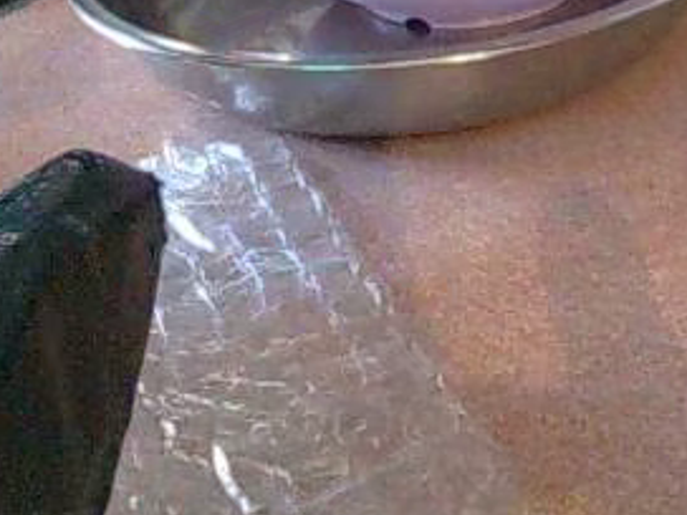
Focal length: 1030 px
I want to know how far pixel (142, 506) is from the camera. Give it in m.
0.169 m

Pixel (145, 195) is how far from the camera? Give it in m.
0.096 m

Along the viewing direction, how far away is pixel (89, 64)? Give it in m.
0.290 m

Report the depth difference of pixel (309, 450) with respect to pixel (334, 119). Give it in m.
-0.056 m

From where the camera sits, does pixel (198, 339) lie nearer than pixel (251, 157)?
Yep

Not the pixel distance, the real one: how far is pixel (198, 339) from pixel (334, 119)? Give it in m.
0.061 m

